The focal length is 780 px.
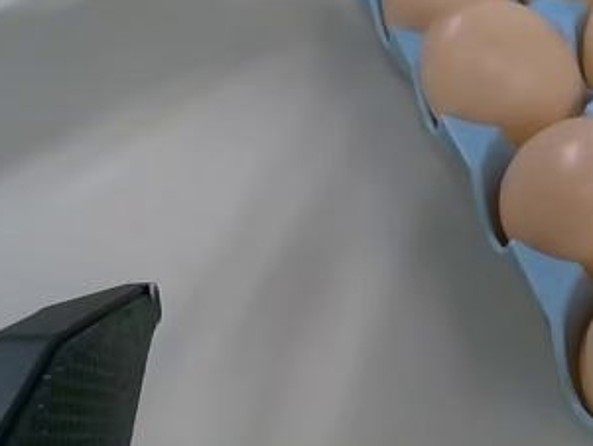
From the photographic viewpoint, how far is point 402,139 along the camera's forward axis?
0.254 meters

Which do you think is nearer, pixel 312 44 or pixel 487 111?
pixel 487 111

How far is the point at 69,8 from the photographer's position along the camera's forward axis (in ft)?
1.079

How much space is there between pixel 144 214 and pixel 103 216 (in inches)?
0.48

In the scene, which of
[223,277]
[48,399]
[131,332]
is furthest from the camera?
[223,277]

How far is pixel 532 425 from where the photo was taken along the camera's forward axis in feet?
0.570

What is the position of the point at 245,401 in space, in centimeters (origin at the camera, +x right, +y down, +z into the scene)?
(-1.2, 4.2, 18.5)

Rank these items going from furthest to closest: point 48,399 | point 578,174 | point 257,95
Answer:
1. point 257,95
2. point 578,174
3. point 48,399

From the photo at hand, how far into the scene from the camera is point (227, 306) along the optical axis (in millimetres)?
208

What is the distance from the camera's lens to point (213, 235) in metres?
0.229

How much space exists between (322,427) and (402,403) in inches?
0.78

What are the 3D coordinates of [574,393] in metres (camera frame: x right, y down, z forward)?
(0.058, 0.036, 0.155)

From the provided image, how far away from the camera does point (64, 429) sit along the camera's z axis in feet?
0.245

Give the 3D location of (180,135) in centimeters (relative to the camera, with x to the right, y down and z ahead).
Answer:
(-3.8, -2.9, 26.5)

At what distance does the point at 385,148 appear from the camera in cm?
25.2

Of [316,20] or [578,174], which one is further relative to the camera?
[316,20]

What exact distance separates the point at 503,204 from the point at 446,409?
0.167 feet

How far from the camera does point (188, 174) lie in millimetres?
250

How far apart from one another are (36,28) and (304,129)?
0.418 ft

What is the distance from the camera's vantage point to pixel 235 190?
24.3 centimetres

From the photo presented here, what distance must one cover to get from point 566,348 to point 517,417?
0.028 meters

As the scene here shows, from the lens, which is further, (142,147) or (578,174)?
(142,147)
